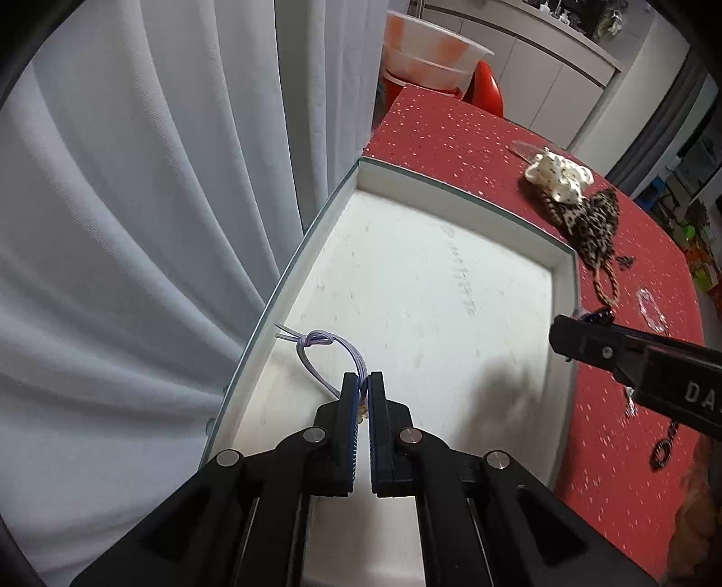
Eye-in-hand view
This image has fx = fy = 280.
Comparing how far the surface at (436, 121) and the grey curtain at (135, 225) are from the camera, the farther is the surface at (436, 121).
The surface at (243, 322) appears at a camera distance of 47cm.
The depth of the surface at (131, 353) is 25cm.
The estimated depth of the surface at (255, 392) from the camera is 16cm.
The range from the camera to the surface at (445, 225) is 22cm.
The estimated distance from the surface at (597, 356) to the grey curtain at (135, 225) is 34cm.
